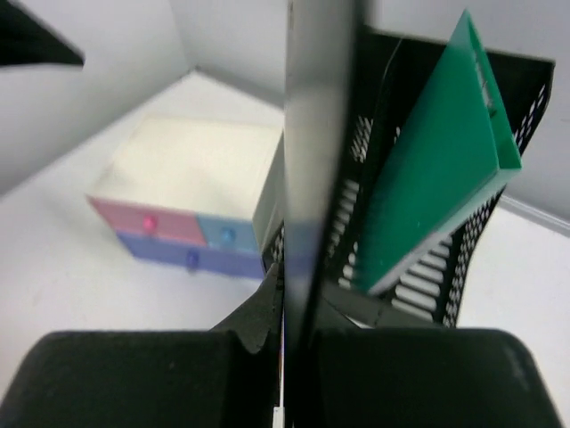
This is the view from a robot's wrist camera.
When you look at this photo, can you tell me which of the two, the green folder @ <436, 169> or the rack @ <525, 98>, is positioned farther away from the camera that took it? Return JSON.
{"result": "rack"}
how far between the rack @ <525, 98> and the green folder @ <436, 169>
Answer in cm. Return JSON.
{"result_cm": 17.2}
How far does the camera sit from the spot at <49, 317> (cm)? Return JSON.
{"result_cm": 51.6}
